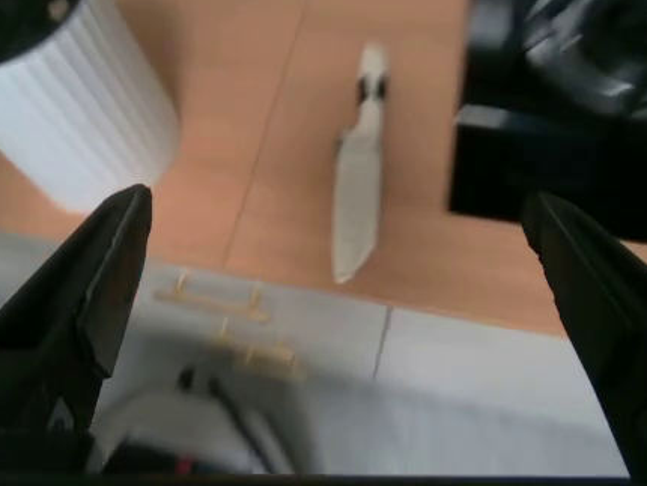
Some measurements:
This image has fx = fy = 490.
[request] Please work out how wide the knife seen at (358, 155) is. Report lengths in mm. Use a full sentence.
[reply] The knife seen at (358, 155) measures 41 mm across.
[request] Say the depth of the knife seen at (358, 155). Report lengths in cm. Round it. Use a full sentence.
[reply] From the viewpoint of this photo, the knife seen at (358, 155) is 46 cm away.
